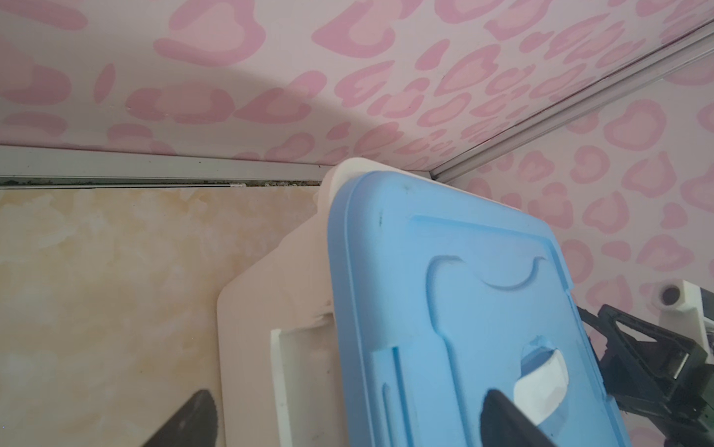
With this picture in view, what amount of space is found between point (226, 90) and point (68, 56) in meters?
0.09

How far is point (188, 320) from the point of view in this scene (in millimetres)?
247

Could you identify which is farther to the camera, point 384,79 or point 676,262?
point 676,262

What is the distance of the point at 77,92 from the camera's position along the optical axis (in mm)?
198

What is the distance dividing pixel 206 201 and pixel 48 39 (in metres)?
0.14

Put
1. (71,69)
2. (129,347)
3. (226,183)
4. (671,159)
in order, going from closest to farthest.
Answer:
(71,69)
(129,347)
(226,183)
(671,159)

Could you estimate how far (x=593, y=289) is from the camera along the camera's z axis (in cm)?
58.1

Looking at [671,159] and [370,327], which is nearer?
[370,327]

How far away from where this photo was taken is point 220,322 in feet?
0.82

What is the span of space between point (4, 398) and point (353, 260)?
19.9 centimetres

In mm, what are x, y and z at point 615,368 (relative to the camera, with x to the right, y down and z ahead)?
(262, 138, 350)

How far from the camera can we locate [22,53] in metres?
0.16

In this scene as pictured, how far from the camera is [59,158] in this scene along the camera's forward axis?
0.23 metres

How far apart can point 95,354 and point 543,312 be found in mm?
315

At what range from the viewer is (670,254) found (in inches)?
20.48

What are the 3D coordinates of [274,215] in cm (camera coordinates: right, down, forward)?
(-8.6, -0.8, 33.7)

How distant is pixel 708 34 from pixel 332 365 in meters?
0.63

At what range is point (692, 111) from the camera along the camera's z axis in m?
0.49

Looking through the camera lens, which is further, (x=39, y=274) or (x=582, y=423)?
(x=582, y=423)

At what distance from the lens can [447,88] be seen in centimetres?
37.3

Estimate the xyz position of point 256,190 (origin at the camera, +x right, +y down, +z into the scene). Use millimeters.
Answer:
(-102, -31, 329)

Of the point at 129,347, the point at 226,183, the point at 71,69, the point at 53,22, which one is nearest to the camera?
the point at 53,22

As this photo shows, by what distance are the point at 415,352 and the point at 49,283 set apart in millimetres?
219
